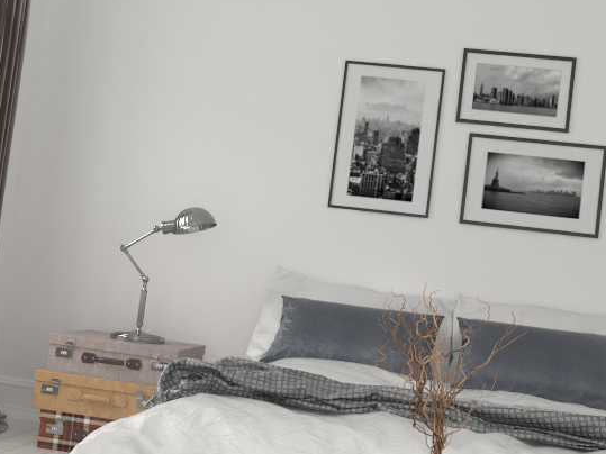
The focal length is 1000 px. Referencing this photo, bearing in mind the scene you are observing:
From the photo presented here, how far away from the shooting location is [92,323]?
18.3 feet

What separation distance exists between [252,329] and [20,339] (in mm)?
1326

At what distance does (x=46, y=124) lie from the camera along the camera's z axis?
5697 mm

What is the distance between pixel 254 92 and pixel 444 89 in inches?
41.1

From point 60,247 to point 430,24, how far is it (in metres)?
2.40

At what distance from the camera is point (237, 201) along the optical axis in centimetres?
549

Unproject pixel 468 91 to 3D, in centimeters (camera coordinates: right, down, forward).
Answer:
(89, -73, 533)

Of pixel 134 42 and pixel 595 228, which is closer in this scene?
pixel 595 228

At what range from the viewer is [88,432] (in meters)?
4.79

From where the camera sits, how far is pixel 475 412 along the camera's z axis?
342 cm

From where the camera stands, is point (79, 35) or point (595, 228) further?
point (79, 35)

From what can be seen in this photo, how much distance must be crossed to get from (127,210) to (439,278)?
1.77m

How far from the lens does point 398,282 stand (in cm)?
532

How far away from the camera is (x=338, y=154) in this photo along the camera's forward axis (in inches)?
213

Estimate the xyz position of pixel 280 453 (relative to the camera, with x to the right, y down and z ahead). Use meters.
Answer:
(-0.07, 0.68, 3.02)

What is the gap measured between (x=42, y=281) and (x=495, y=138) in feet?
8.63

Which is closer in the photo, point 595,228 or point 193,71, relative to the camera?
point 595,228

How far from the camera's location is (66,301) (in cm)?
560

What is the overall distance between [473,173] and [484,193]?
12cm

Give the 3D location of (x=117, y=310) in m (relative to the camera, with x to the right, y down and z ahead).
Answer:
(-1.03, 0.46, 5.55)

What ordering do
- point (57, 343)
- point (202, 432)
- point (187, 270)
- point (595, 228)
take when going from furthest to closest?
point (187, 270)
point (595, 228)
point (57, 343)
point (202, 432)

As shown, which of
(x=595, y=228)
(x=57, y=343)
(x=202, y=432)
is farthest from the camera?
(x=595, y=228)

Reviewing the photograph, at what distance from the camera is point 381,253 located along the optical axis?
534 centimetres
